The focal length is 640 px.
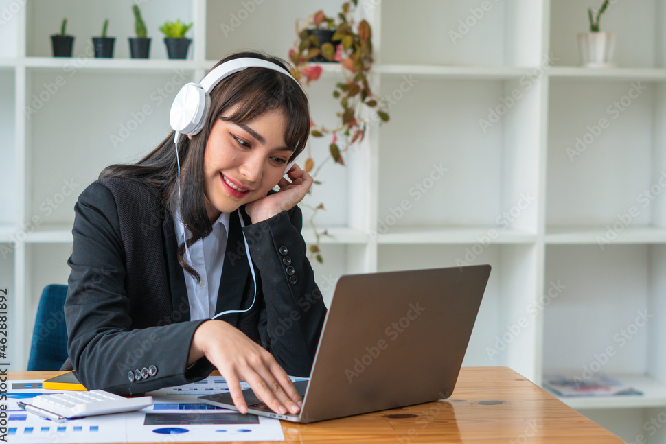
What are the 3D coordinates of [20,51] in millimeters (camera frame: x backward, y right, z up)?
(-2096, -1019, 556)

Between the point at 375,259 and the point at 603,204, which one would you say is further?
the point at 603,204

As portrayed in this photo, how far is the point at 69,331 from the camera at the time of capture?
43.5 inches

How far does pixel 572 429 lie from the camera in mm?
855

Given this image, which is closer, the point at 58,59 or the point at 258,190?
the point at 258,190

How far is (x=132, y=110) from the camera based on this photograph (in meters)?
2.44

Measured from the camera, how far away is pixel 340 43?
7.53ft

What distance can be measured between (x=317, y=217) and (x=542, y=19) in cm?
110

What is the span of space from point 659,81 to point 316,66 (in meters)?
1.40

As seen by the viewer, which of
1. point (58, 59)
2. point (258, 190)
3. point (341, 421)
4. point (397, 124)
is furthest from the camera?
point (397, 124)

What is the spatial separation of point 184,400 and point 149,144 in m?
1.67

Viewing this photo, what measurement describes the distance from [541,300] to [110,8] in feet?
6.28

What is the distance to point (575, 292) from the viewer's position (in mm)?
2697

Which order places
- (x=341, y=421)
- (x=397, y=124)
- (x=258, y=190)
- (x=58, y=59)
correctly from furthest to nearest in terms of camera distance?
(x=397, y=124), (x=58, y=59), (x=258, y=190), (x=341, y=421)

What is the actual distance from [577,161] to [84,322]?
217 cm

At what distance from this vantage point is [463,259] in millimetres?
2645

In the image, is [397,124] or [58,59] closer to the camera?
[58,59]

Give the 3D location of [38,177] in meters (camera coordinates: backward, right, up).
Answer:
(-2.40, -1.10, 0.17)

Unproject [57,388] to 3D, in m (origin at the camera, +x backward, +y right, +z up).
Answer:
(-1.01, -0.43, -0.26)

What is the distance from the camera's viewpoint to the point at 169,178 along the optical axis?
4.64 ft

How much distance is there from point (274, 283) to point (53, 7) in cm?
165

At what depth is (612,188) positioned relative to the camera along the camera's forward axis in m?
2.69

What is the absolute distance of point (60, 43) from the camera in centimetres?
222
